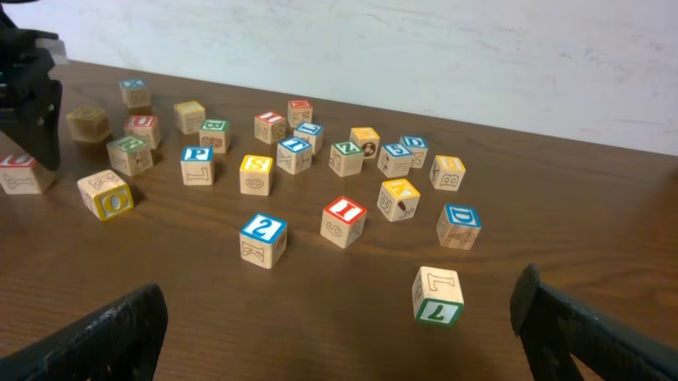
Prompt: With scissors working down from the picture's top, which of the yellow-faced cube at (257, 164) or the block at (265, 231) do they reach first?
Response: the yellow-faced cube

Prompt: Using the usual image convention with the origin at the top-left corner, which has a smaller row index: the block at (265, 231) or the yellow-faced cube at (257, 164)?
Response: the yellow-faced cube

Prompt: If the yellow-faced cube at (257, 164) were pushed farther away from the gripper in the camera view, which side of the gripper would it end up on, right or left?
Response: left

